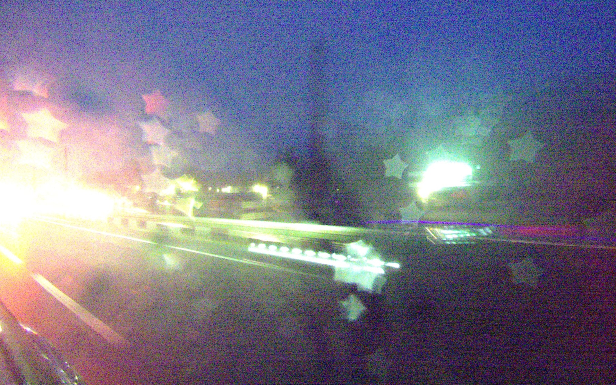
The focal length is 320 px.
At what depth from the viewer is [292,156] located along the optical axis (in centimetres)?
5142

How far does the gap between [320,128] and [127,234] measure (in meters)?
9.57

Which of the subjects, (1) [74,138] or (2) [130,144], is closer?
(2) [130,144]

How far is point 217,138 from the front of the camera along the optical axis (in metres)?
3.20

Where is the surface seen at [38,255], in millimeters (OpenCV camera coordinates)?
(-7007, 1647, 8469)

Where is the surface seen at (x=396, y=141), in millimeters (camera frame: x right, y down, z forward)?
(7527, -3974, 25940)

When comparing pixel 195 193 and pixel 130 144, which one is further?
pixel 195 193

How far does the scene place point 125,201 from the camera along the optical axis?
6833cm

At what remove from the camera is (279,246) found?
26.4m

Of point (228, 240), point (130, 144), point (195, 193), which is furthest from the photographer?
point (195, 193)

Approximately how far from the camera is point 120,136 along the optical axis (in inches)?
130

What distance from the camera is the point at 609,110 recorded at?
17.4m

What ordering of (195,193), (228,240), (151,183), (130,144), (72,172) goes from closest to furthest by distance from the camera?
(130,144) < (228,240) < (195,193) < (72,172) < (151,183)

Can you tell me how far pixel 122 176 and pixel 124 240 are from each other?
2595 inches

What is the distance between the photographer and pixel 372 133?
18.1 metres

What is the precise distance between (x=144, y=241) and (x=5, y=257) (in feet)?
11.5

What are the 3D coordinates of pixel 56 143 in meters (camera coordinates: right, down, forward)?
(-2.59, -0.49, 3.35)

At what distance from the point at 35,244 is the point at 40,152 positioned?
9.83m

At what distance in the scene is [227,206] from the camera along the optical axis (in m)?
62.8

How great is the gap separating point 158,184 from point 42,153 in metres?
59.4

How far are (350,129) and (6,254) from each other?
13.9 meters

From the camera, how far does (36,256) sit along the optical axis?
324 inches

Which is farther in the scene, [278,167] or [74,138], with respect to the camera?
[278,167]
